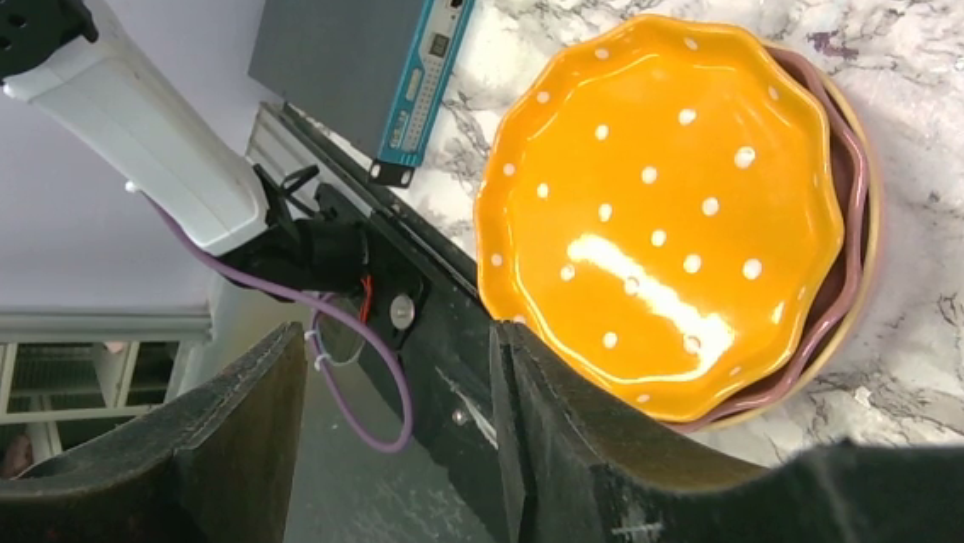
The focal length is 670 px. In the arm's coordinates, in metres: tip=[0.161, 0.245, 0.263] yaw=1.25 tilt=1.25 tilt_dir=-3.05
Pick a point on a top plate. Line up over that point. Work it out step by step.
Top plate: at (660, 211)
Where the gripper would land: (778, 348)
Error right in the image ~ -0.052 m
Error up in the image ~ 0.068 m
Image right, in the arm's axes = (cos(yaw), sin(yaw)) = (cos(1.25), sin(1.25)) = (0.315, 0.949)
Image up, in the arm's axes = (-sin(yaw), cos(yaw)) = (-0.949, 0.315)
Move = error right * image right + error up * image up = -0.052 * (0.315, 0.949) + 0.068 * (-0.949, 0.315) = (-0.081, -0.028) m
Goal = tip + move = (0.161, 0.245) + (-0.081, -0.028) = (0.080, 0.217) m
Distance to move = sqrt((-0.081)**2 + (-0.028)**2) = 0.086 m
Lined up before the move (within 0.02 m)? 0.086 >= 0.02, so no
